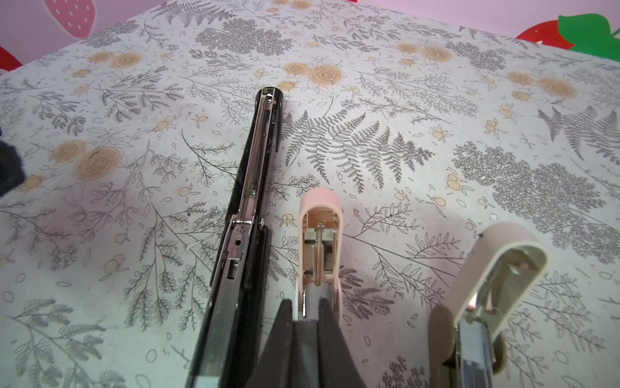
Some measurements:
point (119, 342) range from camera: 13.4cm.
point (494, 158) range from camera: 21.1cm.
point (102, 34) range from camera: 34.7cm.
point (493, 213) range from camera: 18.0cm.
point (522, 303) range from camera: 14.5cm.
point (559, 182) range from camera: 19.7cm.
